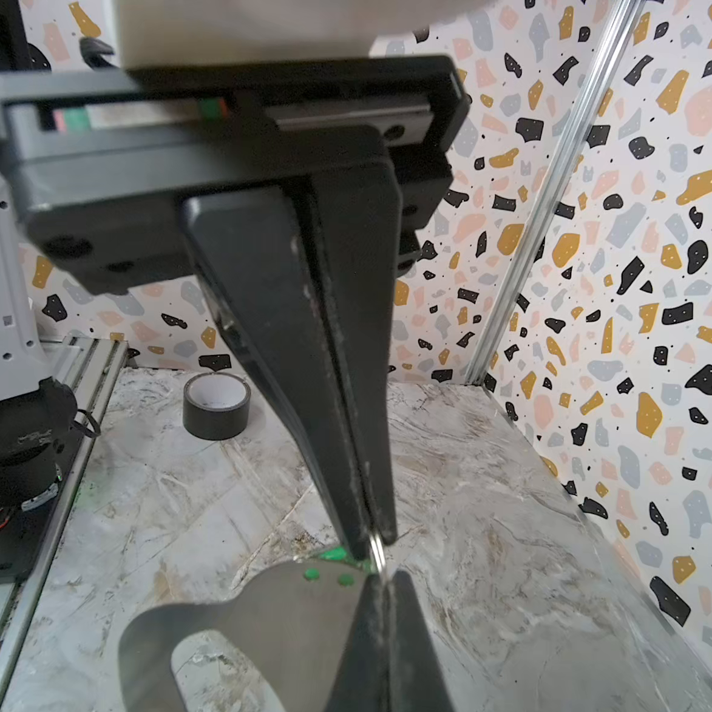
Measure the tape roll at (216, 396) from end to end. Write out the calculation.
Physical size ≈ 10.1 cm
Opposite edges: (216, 372), (216, 439)
Size in pixels = 439 - 372 = 67 px
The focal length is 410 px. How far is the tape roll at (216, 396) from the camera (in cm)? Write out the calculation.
Distance from the camera = focal length * physical size / size in pixels = 410 * 10.1 / 67 = 61.8 cm
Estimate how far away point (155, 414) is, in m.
0.593
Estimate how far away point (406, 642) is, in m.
0.071
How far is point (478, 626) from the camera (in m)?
0.467
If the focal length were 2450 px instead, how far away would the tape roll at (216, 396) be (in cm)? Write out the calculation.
Distance from the camera = focal length * physical size / size in pixels = 2450 * 10.1 / 67 = 369.3 cm
